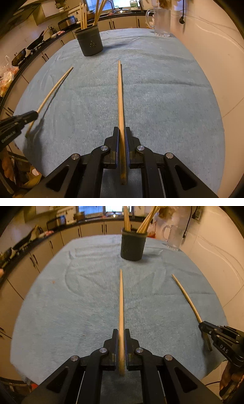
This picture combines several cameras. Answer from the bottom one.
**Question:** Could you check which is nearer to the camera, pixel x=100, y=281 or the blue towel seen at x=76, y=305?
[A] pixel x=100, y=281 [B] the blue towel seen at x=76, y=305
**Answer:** B

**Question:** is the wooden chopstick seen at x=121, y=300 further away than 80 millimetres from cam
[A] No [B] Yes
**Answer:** B

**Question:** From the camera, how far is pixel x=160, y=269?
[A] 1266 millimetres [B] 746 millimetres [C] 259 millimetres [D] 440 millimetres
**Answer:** C

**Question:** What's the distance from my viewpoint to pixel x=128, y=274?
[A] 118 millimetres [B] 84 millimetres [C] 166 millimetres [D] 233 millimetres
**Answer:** D

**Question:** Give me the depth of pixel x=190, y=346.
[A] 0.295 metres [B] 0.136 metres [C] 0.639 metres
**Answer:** B

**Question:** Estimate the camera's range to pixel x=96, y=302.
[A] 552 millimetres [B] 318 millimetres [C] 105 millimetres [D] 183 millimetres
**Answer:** D

